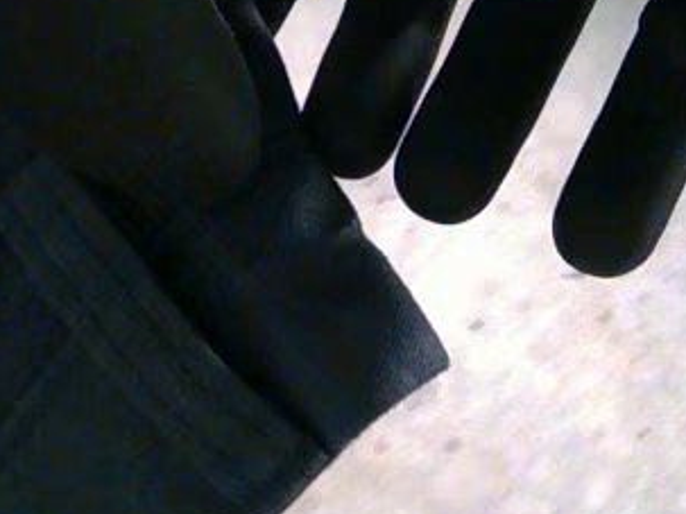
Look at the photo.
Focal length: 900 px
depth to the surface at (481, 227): 84 cm
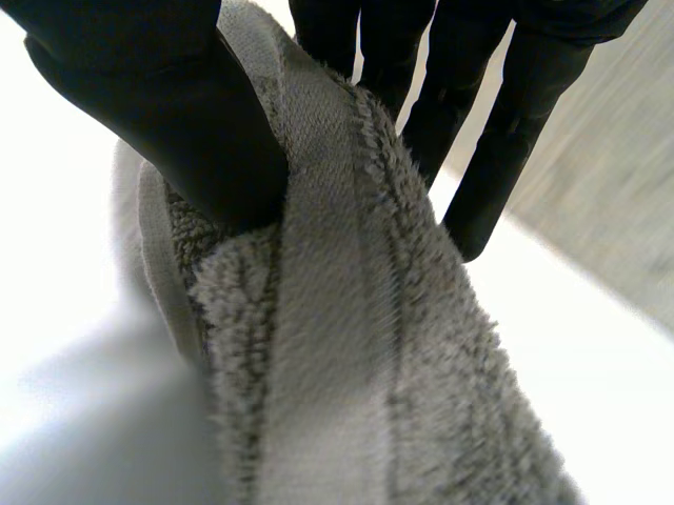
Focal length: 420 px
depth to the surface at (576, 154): 61 cm
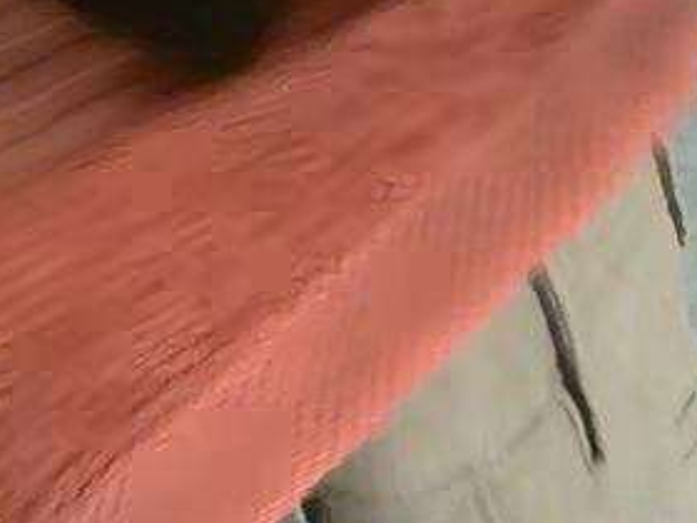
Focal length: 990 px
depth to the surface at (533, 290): 17 cm
